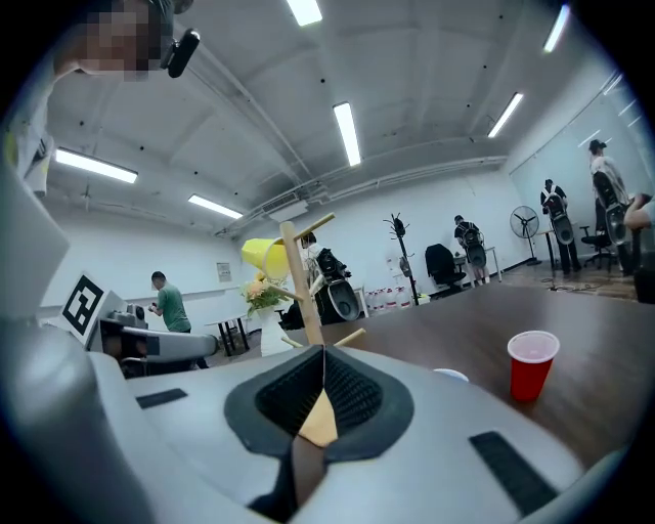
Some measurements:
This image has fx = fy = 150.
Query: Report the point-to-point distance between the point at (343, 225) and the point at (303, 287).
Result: 3.51 m
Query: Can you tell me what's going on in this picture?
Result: A gripper is close to a wooden rack with a yellow cup hanging on it, in a bright white room where several people are standing around.
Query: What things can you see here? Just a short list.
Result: Cups, wooden rack, table, flowers, fan, chairs, coat stand, people, ceiling lights
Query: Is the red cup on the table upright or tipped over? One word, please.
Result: Upright
